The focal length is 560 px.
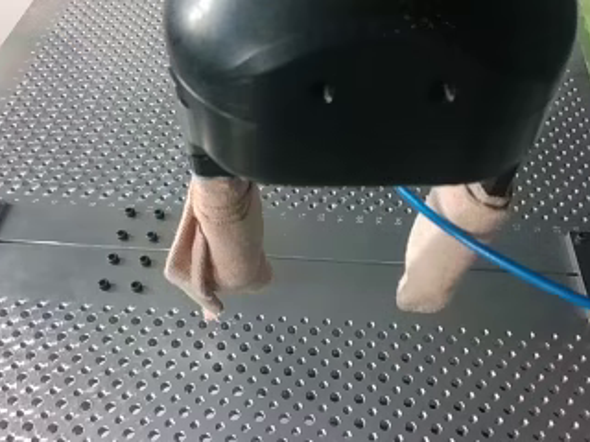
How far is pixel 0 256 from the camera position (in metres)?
0.548

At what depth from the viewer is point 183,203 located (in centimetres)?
59.2

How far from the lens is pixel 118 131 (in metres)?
0.668

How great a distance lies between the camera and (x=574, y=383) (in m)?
0.458

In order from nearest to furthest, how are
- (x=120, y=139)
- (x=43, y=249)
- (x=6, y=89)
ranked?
(x=43, y=249) < (x=120, y=139) < (x=6, y=89)

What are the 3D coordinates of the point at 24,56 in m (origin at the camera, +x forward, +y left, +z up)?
(0.765, 0.360, 0.220)

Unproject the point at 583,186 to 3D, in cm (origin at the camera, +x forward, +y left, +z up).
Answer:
(60.4, -31.2, 3.7)

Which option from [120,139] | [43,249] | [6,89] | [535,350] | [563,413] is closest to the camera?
[563,413]

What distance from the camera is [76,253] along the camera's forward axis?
551 millimetres

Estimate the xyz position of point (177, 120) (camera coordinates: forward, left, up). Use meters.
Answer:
(0.680, 0.140, 0.120)

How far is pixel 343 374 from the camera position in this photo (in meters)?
0.467

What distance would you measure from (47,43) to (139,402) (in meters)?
0.555

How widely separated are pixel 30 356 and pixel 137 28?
509mm

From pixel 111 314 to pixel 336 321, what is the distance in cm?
20.2

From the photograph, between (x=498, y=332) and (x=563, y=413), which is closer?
(x=563, y=413)

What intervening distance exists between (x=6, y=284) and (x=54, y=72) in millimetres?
333

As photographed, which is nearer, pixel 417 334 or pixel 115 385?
pixel 115 385

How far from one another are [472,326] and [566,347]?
0.263ft

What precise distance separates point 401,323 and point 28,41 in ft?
2.098

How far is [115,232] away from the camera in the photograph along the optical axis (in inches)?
22.30

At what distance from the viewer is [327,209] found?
585 mm

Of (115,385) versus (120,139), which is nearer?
(115,385)

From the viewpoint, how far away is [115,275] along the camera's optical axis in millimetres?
533
